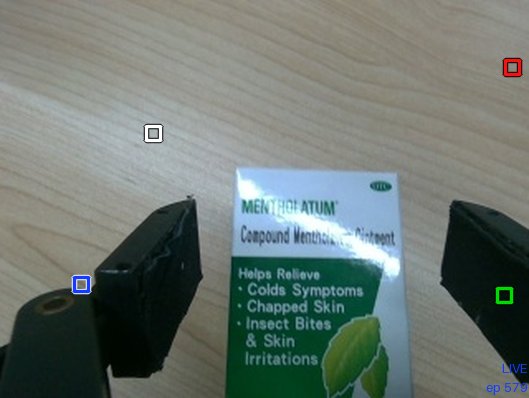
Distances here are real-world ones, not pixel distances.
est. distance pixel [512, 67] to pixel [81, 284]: 8 inches
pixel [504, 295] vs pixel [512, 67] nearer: pixel [504, 295]
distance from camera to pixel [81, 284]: 5 inches
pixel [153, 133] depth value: 6 inches
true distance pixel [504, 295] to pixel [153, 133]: 5 inches
